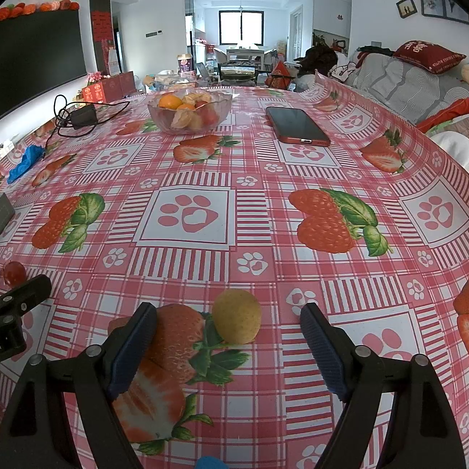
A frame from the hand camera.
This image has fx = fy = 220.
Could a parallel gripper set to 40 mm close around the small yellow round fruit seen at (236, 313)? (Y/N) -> Y
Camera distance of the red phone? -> 287 mm
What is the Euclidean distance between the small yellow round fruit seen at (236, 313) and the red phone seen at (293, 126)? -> 296 mm
